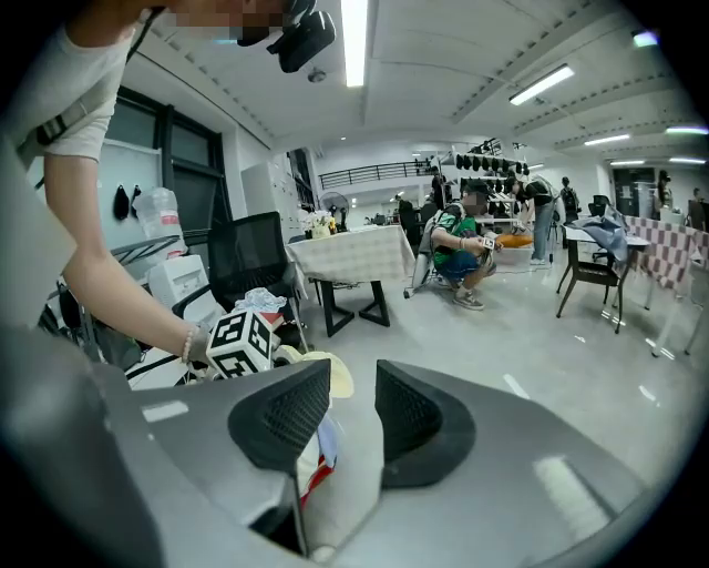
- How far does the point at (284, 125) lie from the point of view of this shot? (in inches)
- 88.6 in
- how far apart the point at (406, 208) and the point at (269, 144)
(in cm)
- 287.2 cm
